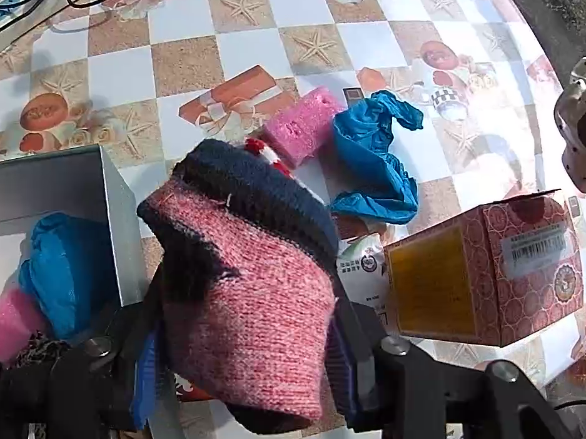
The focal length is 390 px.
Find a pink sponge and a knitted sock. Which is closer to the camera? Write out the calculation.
Pink sponge: pixel (297, 132), depth ≈ 32.3 cm
Knitted sock: pixel (248, 279), depth ≈ 7.9 cm
Compare the depths: 7.9 < 32.3
Closer: knitted sock
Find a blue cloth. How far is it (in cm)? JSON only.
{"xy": [67, 270], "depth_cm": 23.5}
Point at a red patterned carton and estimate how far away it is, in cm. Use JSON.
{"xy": [488, 276], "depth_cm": 16.6}
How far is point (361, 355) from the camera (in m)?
0.077
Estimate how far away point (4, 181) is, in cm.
23.7
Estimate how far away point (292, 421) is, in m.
0.071
